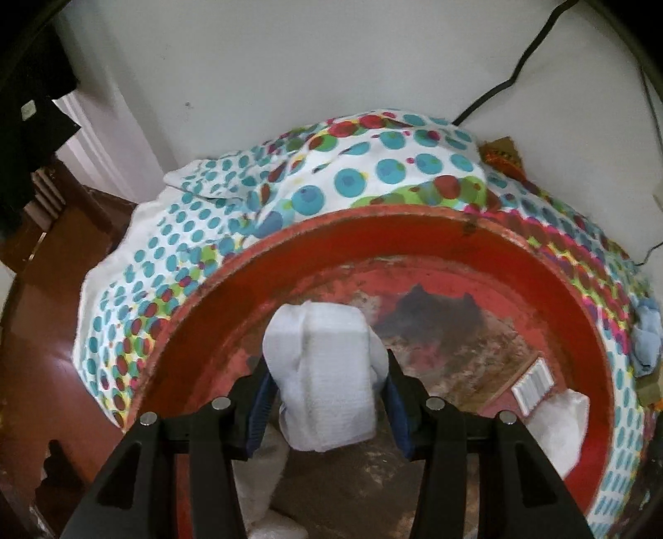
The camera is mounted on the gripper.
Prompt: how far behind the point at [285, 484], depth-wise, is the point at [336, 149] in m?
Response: The gap is 0.085 m.

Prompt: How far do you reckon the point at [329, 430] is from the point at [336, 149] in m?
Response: Roughly 0.204 m.

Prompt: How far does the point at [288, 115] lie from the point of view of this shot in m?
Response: The depth is 0.305 m.

